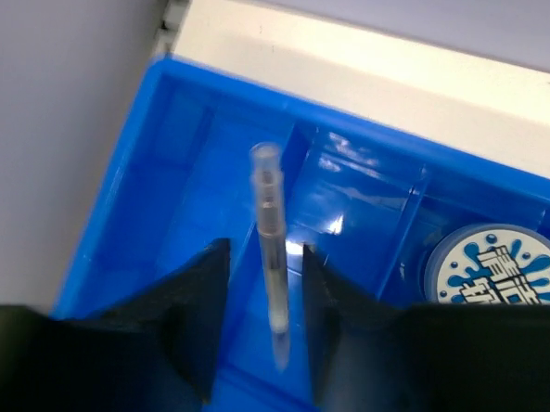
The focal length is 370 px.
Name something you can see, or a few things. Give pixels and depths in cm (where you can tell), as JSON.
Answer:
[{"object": "disc", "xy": [496, 266], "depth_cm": 17.0}, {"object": "thin clear-silver pen", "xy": [271, 242]}]

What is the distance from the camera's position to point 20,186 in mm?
277

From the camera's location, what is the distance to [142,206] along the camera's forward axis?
0.244 meters

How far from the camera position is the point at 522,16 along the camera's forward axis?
0.204 metres

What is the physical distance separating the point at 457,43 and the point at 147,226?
0.821 feet

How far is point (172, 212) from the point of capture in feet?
0.916

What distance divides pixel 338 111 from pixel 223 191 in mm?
124

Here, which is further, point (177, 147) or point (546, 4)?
point (177, 147)

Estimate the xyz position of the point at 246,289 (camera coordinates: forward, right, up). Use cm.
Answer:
(25.5, -2.0, -5.9)

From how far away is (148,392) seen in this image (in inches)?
2.52

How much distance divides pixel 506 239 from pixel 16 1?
31.9 cm

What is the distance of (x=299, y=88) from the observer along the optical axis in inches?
10.95

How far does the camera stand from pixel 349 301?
0.085 m

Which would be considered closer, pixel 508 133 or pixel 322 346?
pixel 322 346

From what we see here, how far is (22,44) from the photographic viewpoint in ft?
0.806

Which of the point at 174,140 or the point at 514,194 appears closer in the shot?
the point at 514,194

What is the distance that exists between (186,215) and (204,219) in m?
0.015

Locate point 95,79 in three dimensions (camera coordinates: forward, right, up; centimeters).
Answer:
(30.8, -15.2, 10.7)
